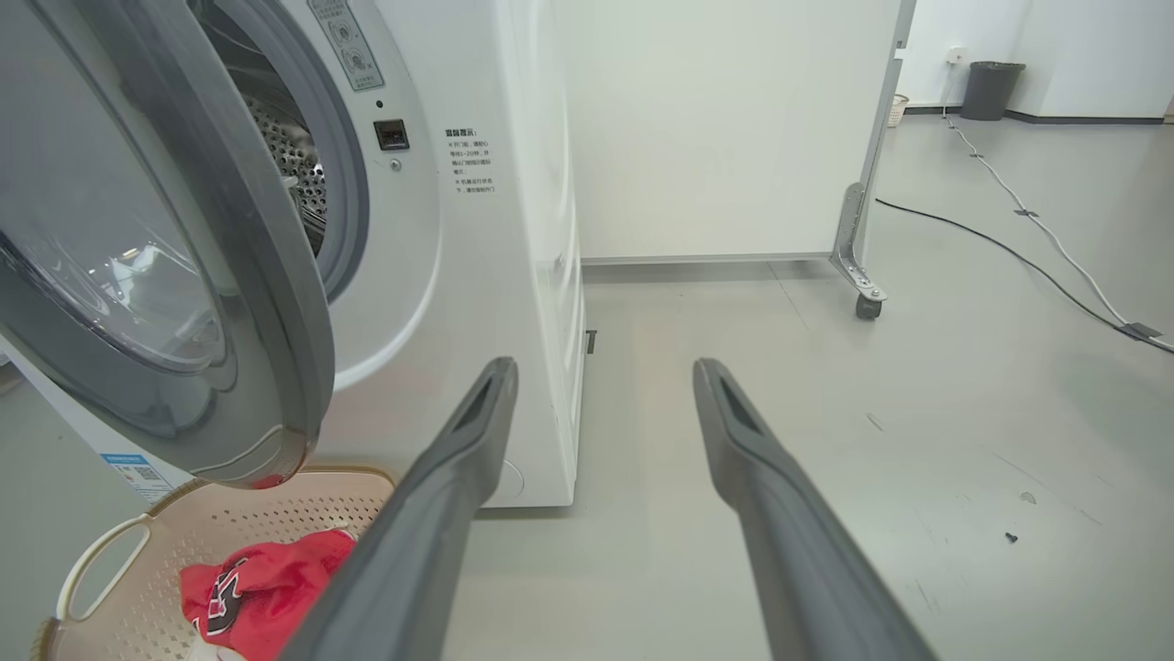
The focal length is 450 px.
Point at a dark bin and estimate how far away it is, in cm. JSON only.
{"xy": [992, 74], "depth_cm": 231.7}
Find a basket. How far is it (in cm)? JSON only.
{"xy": [209, 520], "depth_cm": 49.0}
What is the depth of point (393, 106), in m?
0.315
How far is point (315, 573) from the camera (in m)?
0.396
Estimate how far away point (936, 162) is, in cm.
183.1
